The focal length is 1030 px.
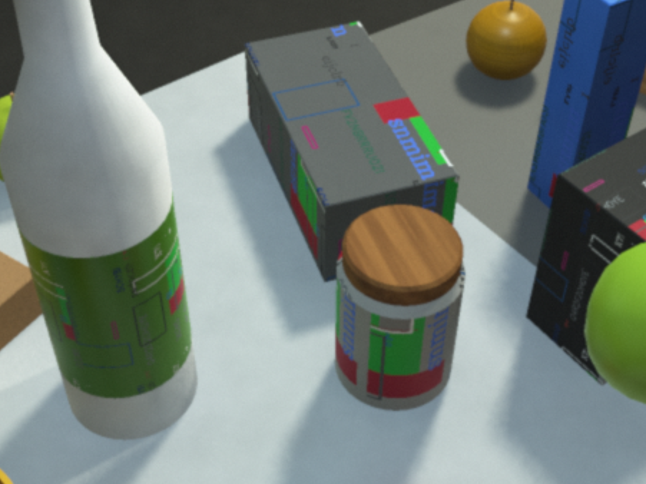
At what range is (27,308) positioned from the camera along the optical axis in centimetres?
63.1

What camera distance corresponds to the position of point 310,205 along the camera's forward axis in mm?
654

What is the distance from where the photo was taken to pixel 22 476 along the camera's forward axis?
0.566 meters

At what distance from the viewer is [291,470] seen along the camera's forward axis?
1.867ft

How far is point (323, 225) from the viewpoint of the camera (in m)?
0.633

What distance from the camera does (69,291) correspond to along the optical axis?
49.3 cm

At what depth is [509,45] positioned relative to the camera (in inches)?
30.64

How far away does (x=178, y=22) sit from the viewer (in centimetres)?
193.6

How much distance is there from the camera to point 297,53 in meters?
0.725
